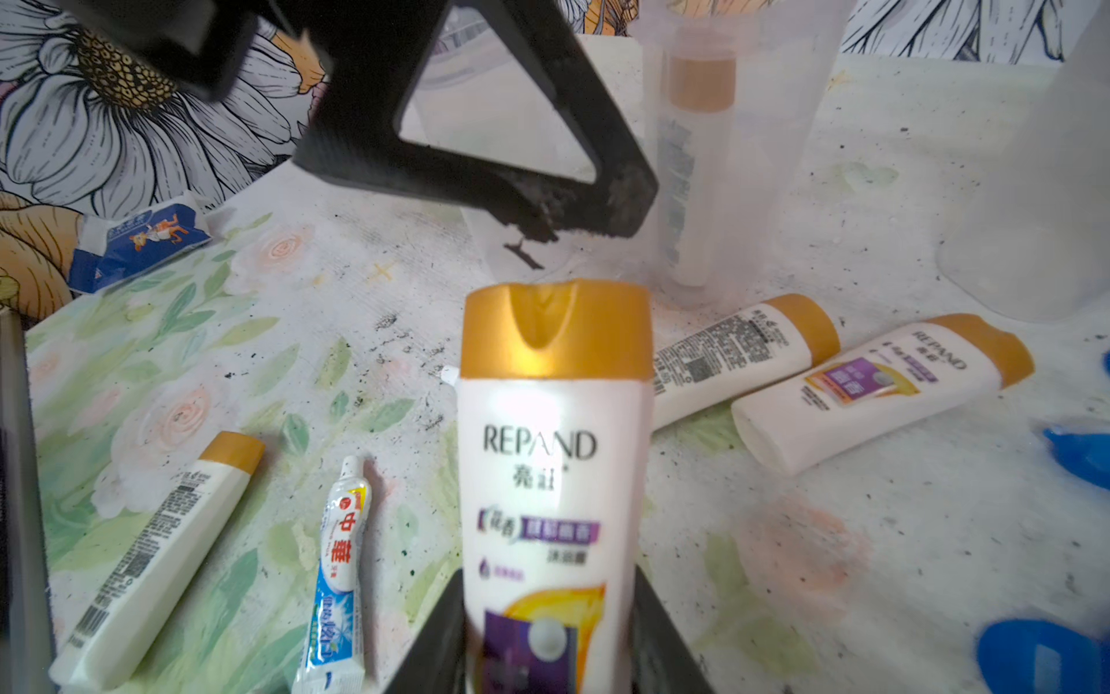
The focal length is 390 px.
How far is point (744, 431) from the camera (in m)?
0.177
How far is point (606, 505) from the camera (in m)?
0.065
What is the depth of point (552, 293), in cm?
6.9
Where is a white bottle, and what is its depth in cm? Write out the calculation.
Location: (113, 634)
Opposite edges: (132, 545), (188, 582)
Size in pixels = sqrt((188 - 132)^2 + (582 - 545)^2) = 67 px
Actual size: about 3.5 cm
Depth = focal length * actual size / size in pixels = 390 * 3.5 / 67 = 20.4 cm
